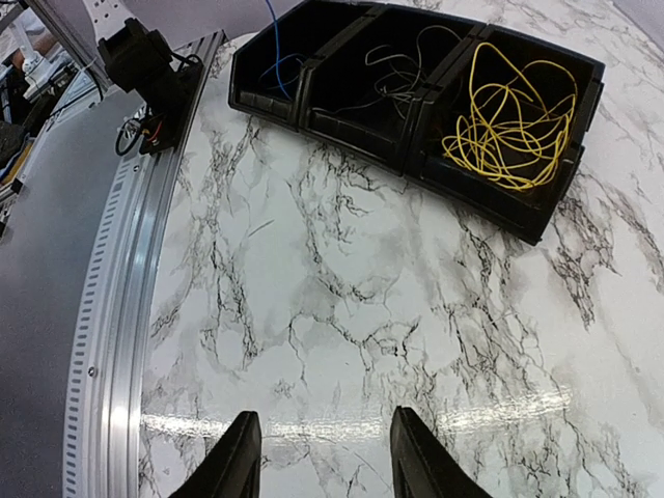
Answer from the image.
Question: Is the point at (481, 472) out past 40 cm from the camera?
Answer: No.

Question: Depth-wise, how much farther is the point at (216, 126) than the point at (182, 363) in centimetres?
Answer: About 14.2 cm.

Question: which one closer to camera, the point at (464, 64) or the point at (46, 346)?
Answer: The point at (464, 64).

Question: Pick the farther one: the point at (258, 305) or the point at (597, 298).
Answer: The point at (258, 305).

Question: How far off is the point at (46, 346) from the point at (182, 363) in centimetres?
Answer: About 24.1 cm.

